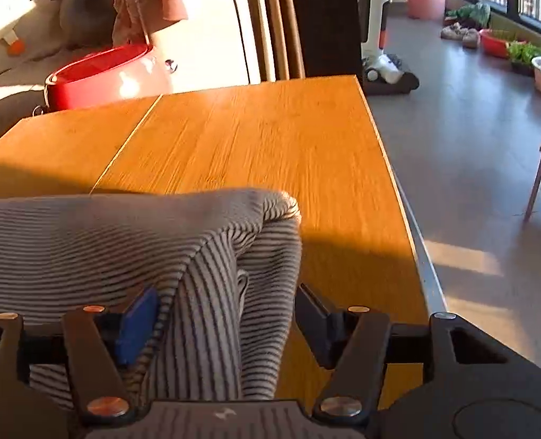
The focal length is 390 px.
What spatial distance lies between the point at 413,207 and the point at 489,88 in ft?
3.686

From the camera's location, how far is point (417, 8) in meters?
2.884

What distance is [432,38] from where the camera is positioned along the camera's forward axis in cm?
242.9

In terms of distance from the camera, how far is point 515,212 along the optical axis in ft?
3.387

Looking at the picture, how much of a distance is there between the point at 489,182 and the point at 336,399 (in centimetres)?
131.5

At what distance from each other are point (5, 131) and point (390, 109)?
145.2 cm

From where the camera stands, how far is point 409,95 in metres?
1.700

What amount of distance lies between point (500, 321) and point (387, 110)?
106.4 cm

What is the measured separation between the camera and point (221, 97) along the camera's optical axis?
0.483 meters

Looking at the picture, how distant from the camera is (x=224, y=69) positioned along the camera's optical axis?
0.880m

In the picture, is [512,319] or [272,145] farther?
[512,319]

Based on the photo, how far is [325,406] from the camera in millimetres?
60

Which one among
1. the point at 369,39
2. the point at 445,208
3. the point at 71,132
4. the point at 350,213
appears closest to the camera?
the point at 350,213

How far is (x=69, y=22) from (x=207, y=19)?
0.800 m

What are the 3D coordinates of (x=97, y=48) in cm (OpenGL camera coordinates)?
(-60.8, 61.2, -122.4)

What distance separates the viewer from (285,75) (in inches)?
43.50

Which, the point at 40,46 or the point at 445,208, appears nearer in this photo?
the point at 445,208

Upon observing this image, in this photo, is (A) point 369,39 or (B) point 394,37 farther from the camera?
(B) point 394,37

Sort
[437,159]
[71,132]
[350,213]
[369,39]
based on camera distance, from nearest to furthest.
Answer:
[350,213] → [71,132] → [437,159] → [369,39]

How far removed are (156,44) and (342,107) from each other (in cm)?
61.9

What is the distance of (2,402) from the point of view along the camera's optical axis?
0.049 metres

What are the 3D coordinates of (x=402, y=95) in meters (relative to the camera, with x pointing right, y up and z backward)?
(0.621, 0.564, -1.698)

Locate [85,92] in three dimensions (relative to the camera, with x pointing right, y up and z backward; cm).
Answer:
(-30.3, 21.1, -57.9)
